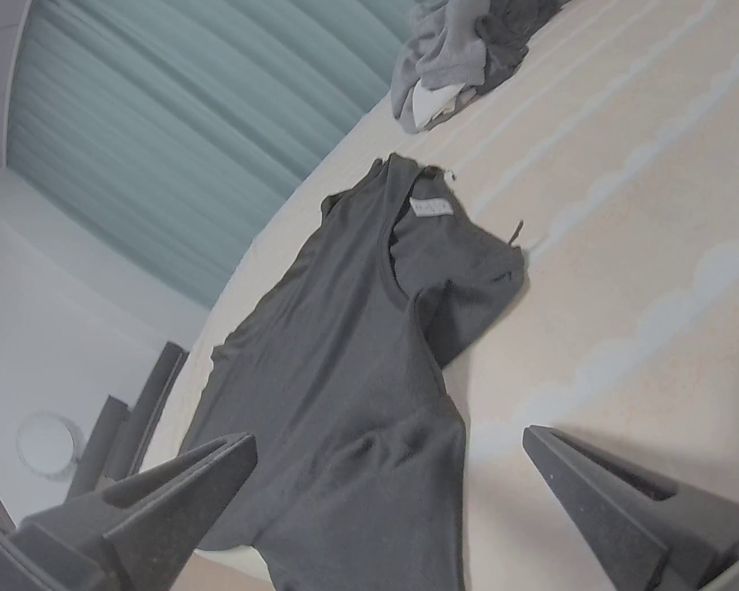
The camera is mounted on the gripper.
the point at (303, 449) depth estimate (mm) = 205
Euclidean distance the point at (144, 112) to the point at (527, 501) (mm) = 2247
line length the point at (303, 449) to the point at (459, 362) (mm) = 138
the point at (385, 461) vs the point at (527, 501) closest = point at (527, 501)
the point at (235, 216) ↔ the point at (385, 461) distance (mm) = 2096
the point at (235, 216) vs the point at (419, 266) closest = point at (419, 266)
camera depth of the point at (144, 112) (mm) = 1358
